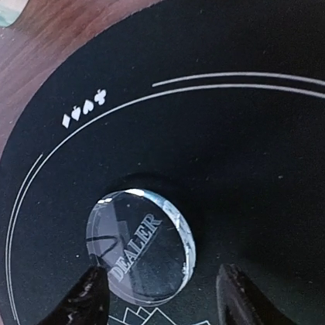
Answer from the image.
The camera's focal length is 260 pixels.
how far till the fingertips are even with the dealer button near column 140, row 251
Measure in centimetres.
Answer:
Still 2.5 centimetres.
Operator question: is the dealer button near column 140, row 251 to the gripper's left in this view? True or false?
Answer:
True
